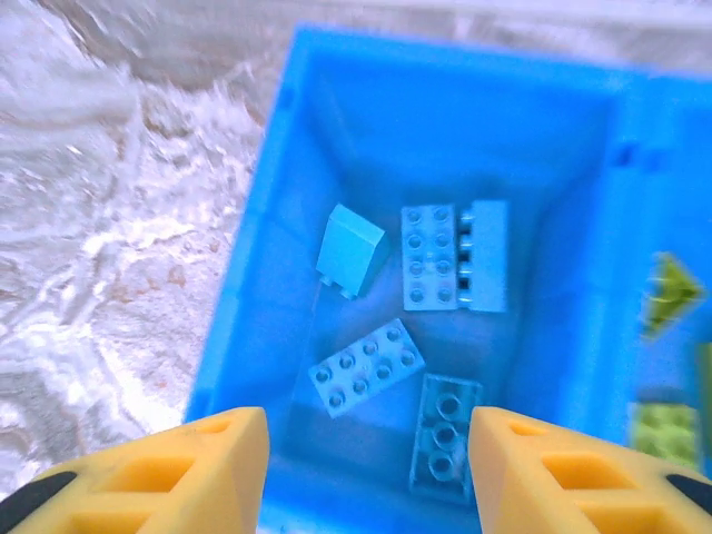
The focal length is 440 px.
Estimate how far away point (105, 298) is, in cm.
31.2
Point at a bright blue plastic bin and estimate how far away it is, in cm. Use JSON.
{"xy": [384, 127], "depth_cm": 23.5}
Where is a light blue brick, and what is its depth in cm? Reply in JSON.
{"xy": [483, 223], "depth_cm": 24.7}
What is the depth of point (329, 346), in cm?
27.9
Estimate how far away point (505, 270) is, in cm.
24.1
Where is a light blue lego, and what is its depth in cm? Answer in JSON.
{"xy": [354, 250], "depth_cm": 24.7}
